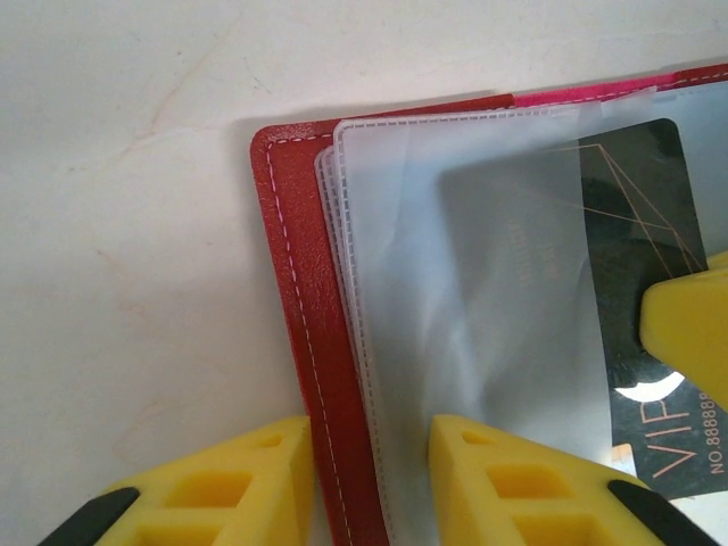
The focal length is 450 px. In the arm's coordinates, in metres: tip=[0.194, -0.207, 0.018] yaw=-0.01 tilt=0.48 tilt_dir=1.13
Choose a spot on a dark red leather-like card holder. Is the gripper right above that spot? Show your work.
Dark red leather-like card holder: pixel (298, 296)
Going straight down, the gripper lands at: (369, 435)
Offset right in the picture ≈ -0.014 m
Offset up in the picture ≈ 0.030 m
Picture right, in the arm's axes = (cos(yaw), sin(yaw)) = (cos(-0.01), sin(-0.01)) = (1.000, -0.010)
Picture up, in the arm's axes = (-sin(yaw), cos(yaw)) = (0.010, 1.000)
Move = offset right * picture right + offset up * picture up = -0.014 * (1.000, -0.010) + 0.030 * (0.010, 1.000) = (-0.014, 0.030) m
New position = tip + move = (0.194, -0.207) + (-0.014, 0.030) = (0.180, -0.177) m
Distance to move = sqrt((-0.014)^2 + 0.030^2) = 0.033 m
Lined up (within 0.02 m)? 0.033 >= 0.02, so no
